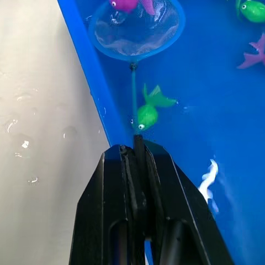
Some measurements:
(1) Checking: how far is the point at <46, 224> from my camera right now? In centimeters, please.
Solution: The camera is 17.1 cm from the point at <46, 224>.
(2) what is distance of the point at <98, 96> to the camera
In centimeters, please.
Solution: Estimated at 12.5 cm.
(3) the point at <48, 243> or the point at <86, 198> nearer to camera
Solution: Pretty sure it's the point at <86, 198>.
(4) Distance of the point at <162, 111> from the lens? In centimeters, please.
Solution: Depth: 16.6 cm.
